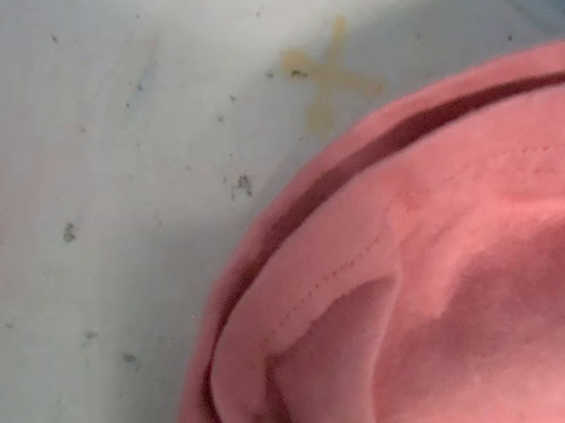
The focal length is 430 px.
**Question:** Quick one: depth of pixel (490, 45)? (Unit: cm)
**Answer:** 10.6cm.

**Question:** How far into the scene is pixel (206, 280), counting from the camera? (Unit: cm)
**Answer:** 9.5cm.

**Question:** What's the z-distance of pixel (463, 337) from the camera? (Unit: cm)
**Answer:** 9.1cm.

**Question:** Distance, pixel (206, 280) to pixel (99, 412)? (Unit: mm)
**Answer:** 35mm.

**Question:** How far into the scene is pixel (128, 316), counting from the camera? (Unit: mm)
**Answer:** 92mm.

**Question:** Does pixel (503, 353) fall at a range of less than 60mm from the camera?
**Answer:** No.

